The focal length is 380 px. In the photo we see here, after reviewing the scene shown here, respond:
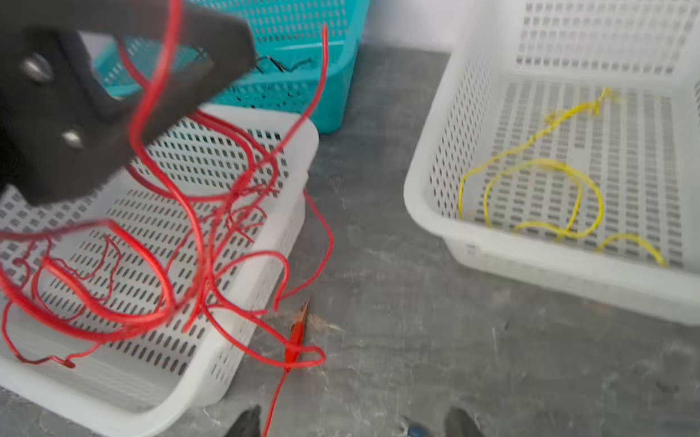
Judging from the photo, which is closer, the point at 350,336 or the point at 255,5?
the point at 350,336

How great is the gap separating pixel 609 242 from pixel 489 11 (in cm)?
25.8

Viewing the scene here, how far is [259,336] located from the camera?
350 mm

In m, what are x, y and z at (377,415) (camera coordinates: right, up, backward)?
(0.022, -0.143, -0.296)

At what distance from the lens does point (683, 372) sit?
27.5 centimetres

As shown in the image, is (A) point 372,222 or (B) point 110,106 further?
(A) point 372,222

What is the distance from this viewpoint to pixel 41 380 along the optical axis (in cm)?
24.6

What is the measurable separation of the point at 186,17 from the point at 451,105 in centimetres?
25.6

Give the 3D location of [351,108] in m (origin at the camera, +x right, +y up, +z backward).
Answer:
(0.002, 0.139, -0.511)

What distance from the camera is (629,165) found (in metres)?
0.372

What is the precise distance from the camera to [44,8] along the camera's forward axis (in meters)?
0.101

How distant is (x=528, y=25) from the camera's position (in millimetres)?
443

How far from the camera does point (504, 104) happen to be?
0.452 metres

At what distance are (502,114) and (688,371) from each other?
0.931 feet

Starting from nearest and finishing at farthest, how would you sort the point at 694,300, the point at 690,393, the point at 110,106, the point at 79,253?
the point at 110,106
the point at 694,300
the point at 690,393
the point at 79,253

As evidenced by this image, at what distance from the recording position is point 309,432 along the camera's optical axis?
298 millimetres

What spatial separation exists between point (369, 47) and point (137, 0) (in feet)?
1.715

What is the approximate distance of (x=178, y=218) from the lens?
448mm

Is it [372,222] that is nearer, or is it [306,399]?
[306,399]

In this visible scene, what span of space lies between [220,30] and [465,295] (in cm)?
28.4

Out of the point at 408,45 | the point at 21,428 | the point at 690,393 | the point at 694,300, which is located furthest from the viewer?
the point at 408,45

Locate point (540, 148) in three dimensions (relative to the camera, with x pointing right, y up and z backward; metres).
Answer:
(0.204, 0.071, -0.404)

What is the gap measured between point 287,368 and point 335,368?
4.0cm
